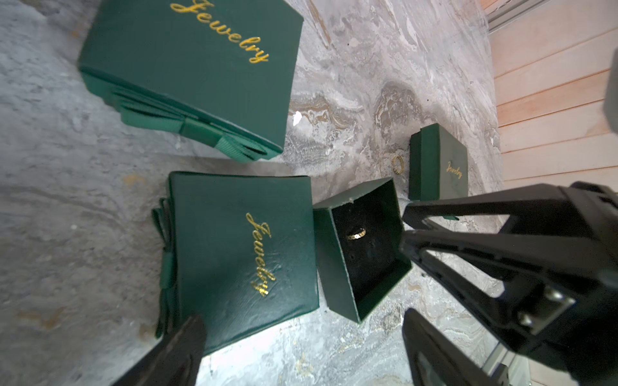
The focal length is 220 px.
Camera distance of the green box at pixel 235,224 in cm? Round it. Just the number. 11
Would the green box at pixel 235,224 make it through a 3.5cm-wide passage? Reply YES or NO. NO.
